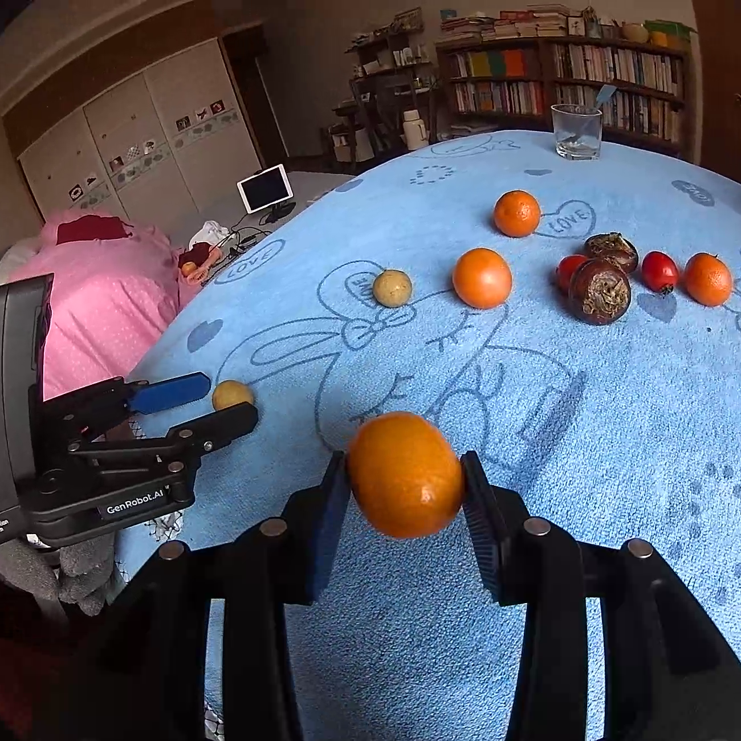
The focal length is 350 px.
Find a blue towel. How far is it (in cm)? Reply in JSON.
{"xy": [698, 431], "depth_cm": 12.7}
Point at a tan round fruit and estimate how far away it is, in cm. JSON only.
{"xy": [391, 286], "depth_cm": 22.0}
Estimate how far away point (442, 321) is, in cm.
21.5
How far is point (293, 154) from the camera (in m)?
4.124
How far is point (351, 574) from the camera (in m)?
0.126
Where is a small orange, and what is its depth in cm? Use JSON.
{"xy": [518, 212], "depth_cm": 24.4}
